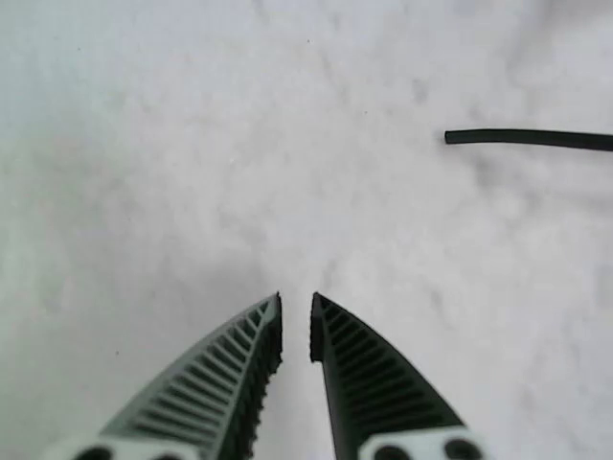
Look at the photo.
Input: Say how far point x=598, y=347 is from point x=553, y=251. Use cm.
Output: 3.1 cm
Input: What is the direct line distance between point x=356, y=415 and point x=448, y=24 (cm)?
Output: 11.5 cm
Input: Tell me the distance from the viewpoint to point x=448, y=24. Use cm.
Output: 13.4 cm
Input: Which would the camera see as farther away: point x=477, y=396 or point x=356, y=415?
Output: point x=477, y=396
